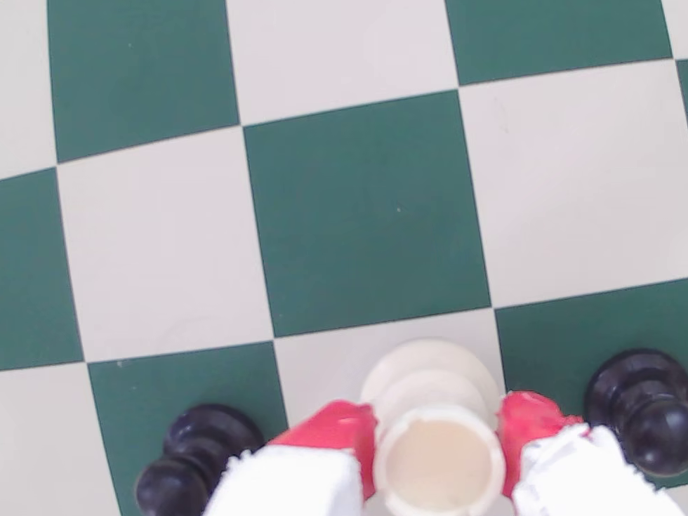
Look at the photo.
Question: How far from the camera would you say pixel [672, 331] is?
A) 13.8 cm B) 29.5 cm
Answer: A)

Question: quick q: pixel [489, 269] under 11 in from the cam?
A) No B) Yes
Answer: B)

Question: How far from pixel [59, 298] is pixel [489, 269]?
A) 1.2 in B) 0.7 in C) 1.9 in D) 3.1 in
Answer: D)

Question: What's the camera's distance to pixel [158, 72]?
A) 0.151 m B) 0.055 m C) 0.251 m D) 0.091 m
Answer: A)

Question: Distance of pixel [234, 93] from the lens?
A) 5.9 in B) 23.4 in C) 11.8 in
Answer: A)

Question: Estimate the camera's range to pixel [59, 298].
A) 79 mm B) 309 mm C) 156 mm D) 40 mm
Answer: C)

